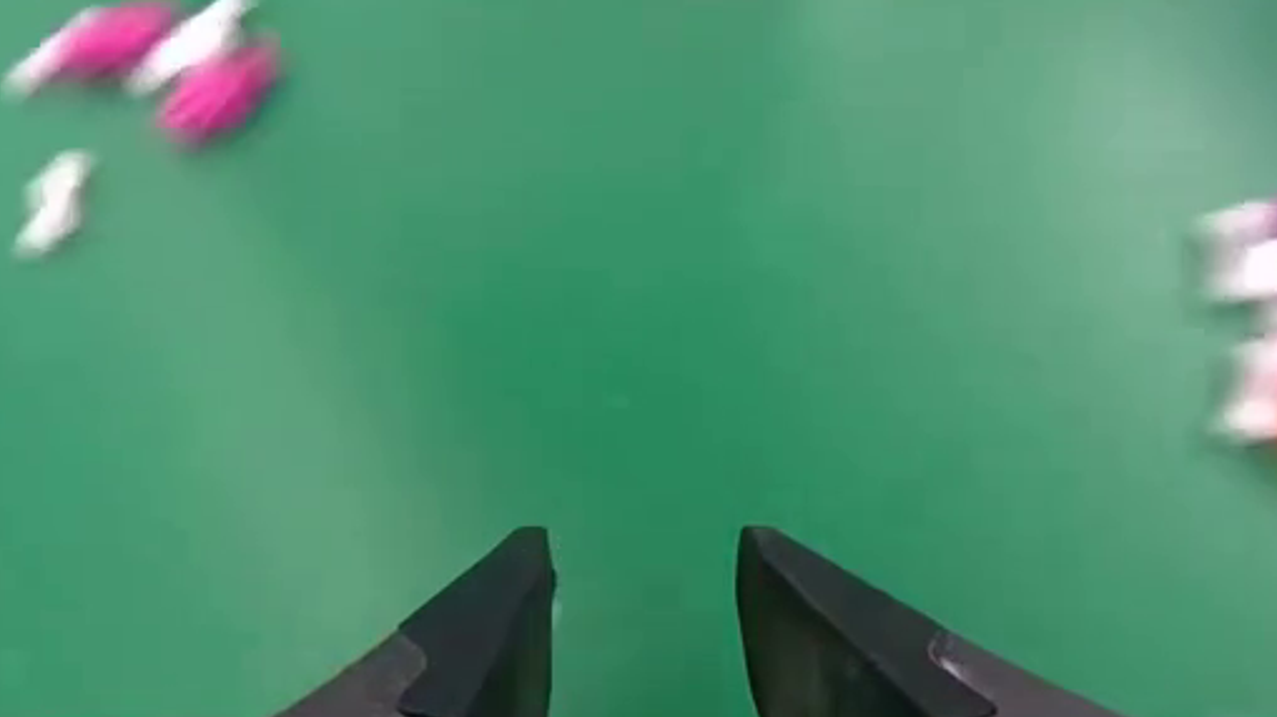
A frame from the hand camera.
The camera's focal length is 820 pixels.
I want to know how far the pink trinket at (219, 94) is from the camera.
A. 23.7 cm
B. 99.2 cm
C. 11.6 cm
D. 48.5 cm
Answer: A
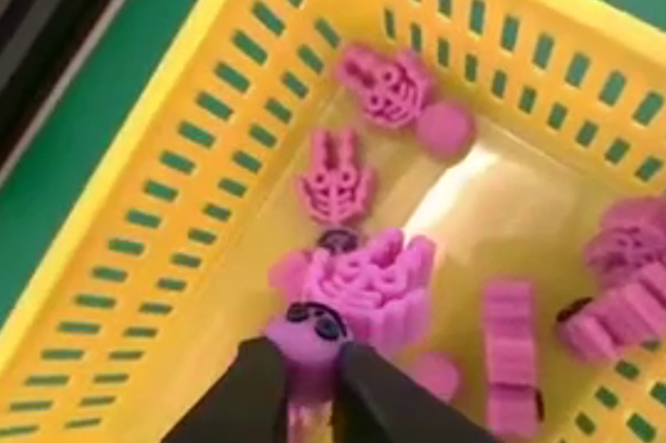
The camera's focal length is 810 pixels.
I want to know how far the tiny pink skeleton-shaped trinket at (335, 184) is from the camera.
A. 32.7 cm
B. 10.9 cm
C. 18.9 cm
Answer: C
